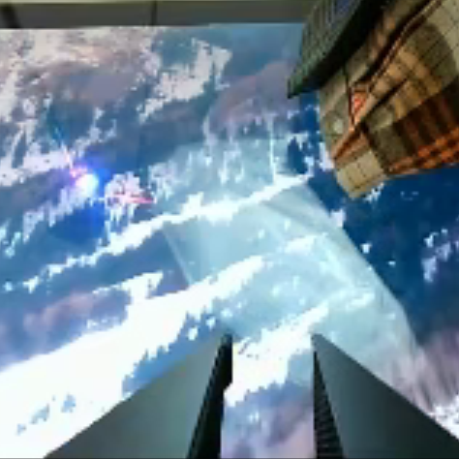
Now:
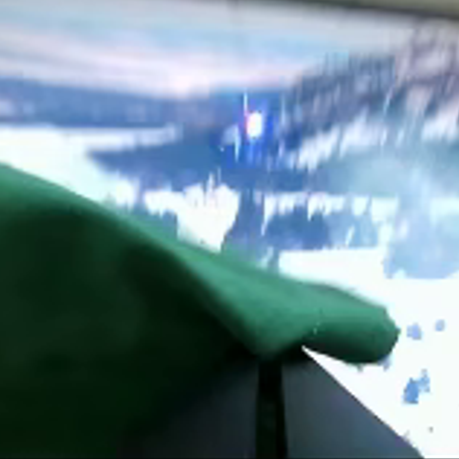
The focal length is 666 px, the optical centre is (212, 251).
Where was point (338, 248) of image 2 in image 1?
[137, 315]
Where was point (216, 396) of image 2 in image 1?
on the gripper
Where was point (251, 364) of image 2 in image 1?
on the gripper
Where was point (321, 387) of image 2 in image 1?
on the gripper
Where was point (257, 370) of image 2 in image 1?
on the gripper
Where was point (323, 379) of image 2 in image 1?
on the gripper
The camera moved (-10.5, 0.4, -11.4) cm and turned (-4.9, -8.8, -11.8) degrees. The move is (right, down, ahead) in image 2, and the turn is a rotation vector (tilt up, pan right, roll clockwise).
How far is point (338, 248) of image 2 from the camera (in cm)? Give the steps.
Same point in image 1: (137, 315)
Lens distortion: small
Corrected for the turn = (137, 315) rotated by (4.9, 8.8, 11.8) degrees = (234, 252)
Parallax in x = 234 - 338 = -104 px
Pixels from centre = 234 - 212 = 22 px
Depth = (focal length * move right - pixels from centre * move ahead) / parallax = (666 * (-10.5) - 22 * (-11.4)) / (-104) = (-6993 - (-250.8)) / (-104) = -6742.2 / (-104) = 64.8 cm
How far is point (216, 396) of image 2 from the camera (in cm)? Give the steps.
Same point in image 1: it moves with the camera, so can't triangulate
Estimated depth ≈ 12.5 cm
